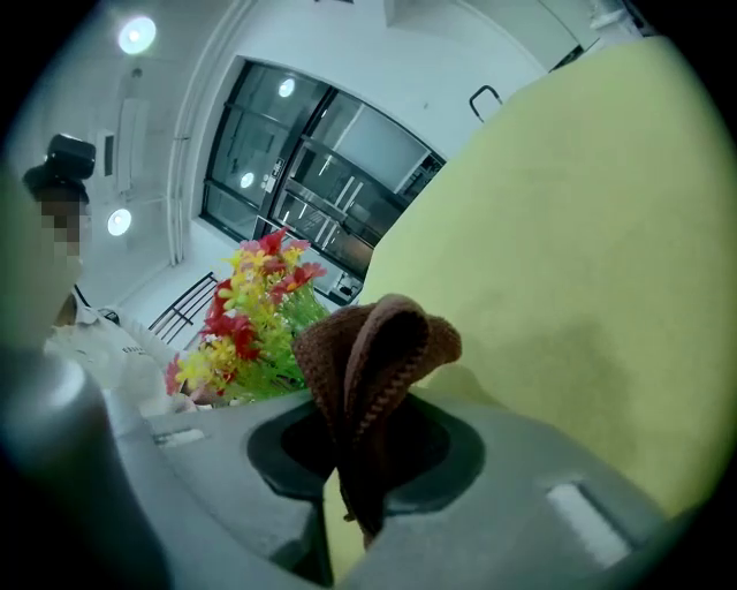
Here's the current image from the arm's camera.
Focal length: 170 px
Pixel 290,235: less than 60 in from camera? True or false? false
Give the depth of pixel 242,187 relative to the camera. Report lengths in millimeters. 2803 mm
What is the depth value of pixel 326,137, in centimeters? 219.5 cm
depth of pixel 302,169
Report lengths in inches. 99.9 in
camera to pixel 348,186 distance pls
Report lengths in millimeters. 2678 mm
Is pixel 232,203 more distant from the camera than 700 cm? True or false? false
